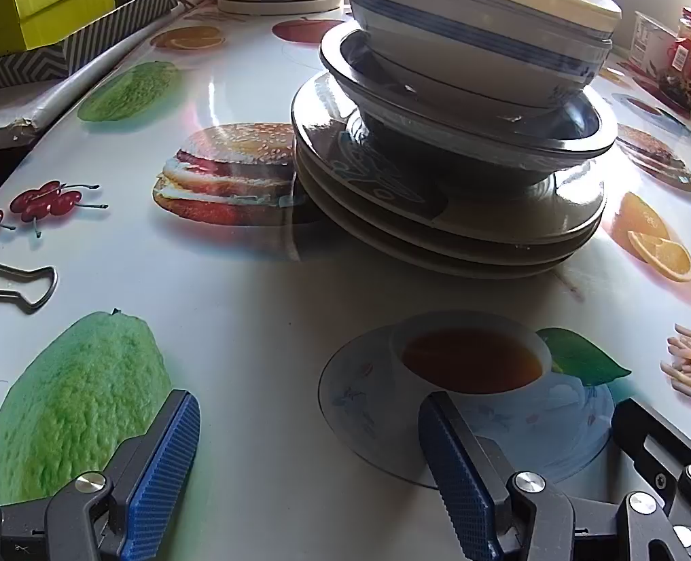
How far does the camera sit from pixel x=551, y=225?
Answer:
Estimated at 139 mm.
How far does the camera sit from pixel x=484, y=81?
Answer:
Estimated at 122 mm.
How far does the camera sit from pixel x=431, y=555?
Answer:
Estimated at 98 mm.
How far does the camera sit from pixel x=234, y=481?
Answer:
Estimated at 108 mm.
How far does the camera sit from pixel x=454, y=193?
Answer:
Estimated at 144 mm.
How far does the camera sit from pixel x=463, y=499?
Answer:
Estimated at 82 mm.
